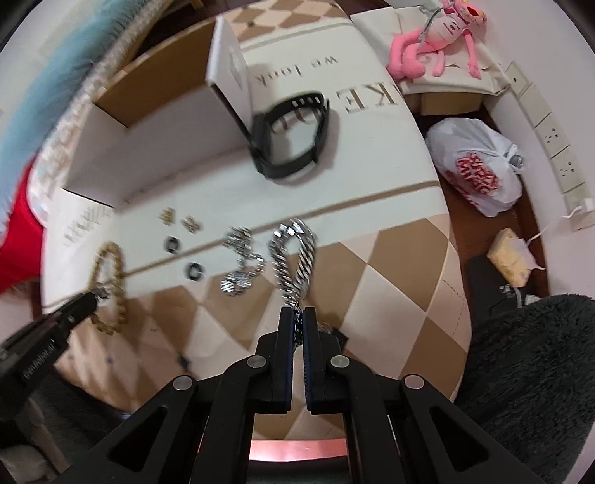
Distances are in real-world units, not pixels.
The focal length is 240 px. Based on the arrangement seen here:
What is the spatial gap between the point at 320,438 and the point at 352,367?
11.7 centimetres

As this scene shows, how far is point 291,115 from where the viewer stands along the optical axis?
0.587ft

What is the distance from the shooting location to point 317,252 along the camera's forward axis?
0.155 m

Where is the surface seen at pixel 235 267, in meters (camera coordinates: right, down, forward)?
(-0.044, 0.018, 0.164)

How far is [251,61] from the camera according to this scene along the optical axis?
20.5cm

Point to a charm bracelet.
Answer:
(243,260)

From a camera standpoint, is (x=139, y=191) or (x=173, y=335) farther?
(x=139, y=191)

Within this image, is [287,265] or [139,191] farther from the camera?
[139,191]

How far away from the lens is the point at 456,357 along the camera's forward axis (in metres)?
0.123

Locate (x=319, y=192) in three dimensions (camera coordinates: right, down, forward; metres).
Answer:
(0.015, -0.034, 0.162)

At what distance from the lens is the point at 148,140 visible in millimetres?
136

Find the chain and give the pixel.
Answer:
(295,253)

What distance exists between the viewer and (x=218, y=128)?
0.494 ft

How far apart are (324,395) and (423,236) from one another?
12.2 cm

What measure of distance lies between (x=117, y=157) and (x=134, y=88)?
0.122m

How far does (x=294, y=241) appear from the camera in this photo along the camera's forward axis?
0.159 m

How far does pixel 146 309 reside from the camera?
0.571 feet

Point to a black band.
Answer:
(295, 136)

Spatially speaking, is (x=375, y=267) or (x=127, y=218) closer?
(x=375, y=267)

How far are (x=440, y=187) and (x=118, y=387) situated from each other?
35.8 cm
